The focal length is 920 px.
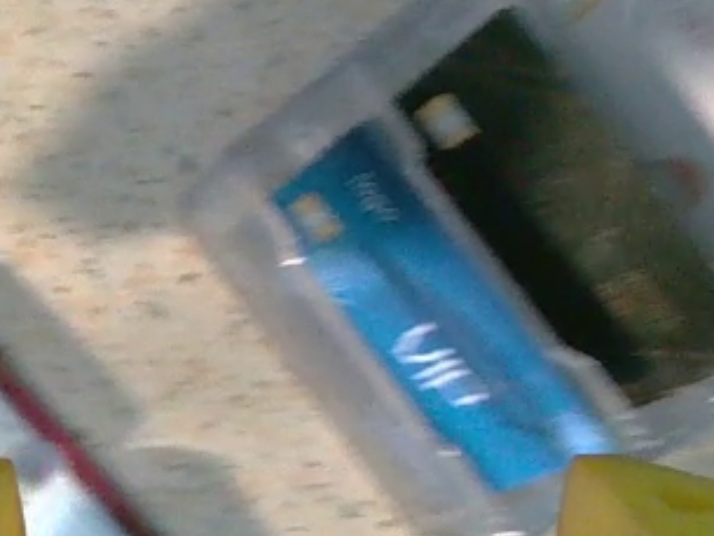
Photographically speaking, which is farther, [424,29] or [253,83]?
[253,83]

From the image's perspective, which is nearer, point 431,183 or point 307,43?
point 431,183

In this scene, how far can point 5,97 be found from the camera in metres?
0.232

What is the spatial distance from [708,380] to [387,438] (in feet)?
0.262

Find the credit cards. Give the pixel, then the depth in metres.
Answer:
(532, 272), 0.206 metres

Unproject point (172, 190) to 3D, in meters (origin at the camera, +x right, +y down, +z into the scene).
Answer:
(-0.048, -0.020, 0.235)

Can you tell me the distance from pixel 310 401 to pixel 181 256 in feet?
0.163

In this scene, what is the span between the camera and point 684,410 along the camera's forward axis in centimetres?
20.4

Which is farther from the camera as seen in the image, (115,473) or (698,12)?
(115,473)

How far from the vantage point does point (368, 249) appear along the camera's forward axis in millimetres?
206

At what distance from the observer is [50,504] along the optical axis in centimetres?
22.6

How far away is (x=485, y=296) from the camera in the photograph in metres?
0.196

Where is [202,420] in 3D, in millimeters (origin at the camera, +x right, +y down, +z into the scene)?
(-40, 38, 237)

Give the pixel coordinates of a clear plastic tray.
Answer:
(242, 214)

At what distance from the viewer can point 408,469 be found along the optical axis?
9.50 inches

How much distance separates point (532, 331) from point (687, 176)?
0.149 feet

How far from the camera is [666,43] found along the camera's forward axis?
7.33 inches

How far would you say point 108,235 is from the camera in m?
0.234

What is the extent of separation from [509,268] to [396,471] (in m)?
0.065
